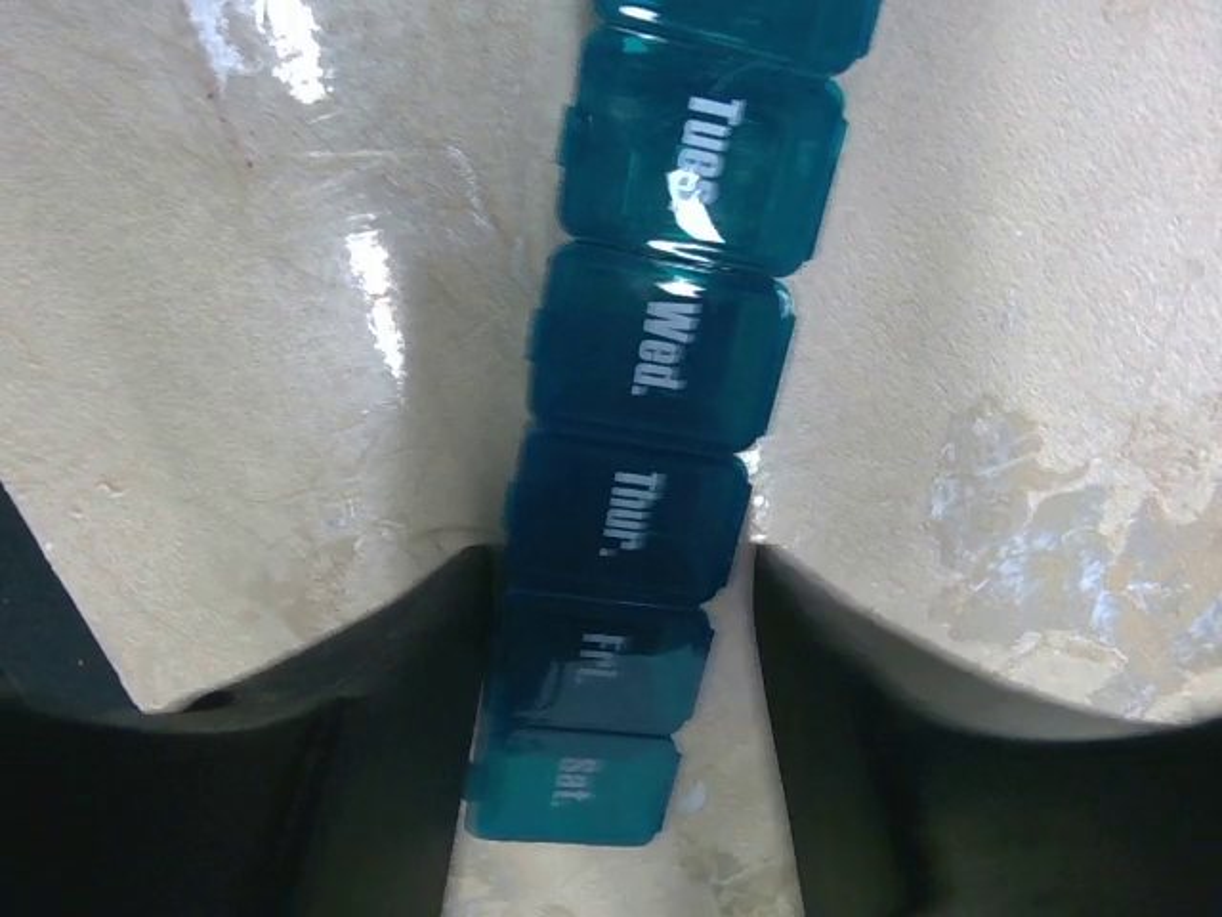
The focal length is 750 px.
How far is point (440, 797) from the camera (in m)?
0.109
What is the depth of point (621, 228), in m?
0.109
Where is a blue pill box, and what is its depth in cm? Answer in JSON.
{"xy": [663, 352], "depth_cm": 11.5}
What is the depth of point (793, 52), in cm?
10.2
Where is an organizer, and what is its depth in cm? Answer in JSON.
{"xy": [701, 134], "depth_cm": 10.5}
